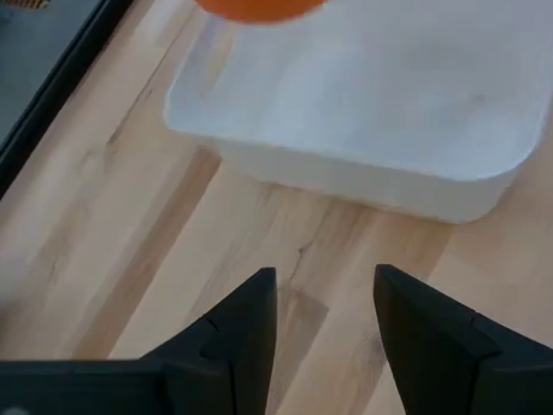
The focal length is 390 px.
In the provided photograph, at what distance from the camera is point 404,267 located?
0.243 metres

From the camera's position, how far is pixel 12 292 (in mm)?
361

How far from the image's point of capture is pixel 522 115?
240 mm

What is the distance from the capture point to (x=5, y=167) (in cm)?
44.6

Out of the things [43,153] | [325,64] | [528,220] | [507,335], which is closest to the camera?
[507,335]

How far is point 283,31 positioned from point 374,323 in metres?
0.238

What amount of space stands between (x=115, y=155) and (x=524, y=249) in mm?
354

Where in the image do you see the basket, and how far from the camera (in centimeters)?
[406,103], 27.5 centimeters

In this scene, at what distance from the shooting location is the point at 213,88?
0.924ft

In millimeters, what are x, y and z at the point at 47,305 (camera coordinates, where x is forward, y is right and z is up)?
(342, -199, -86)

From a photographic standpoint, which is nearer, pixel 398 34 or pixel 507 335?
pixel 507 335

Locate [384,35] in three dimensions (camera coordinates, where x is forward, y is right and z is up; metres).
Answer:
(0.289, 0.081, 0.127)

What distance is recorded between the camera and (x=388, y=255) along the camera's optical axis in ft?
0.818

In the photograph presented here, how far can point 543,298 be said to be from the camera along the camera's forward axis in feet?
0.683

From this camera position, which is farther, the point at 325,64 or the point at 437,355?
the point at 325,64

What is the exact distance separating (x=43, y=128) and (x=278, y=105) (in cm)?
30.2

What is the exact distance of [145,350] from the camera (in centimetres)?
29.0

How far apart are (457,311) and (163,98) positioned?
37.3 centimetres
